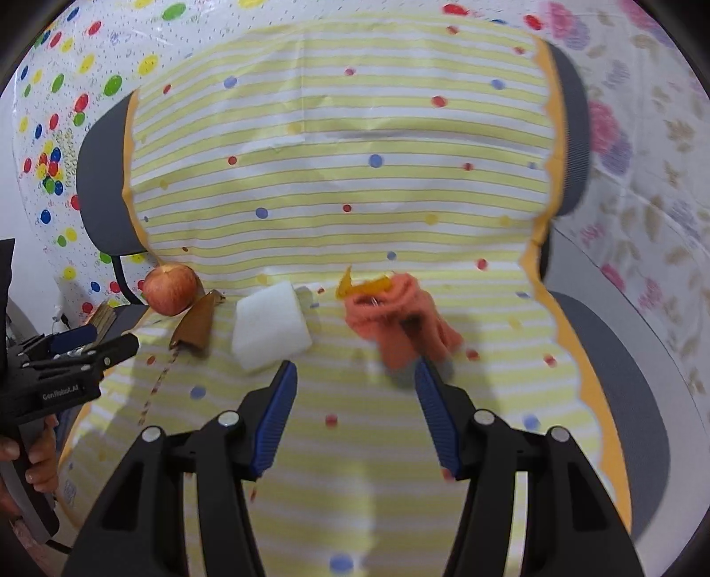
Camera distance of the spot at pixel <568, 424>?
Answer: 15.8 cm from the camera.
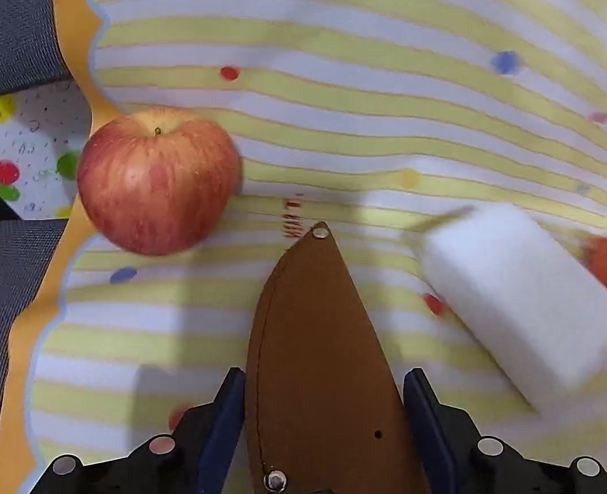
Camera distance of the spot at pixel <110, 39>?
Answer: 13.4 cm from the camera.
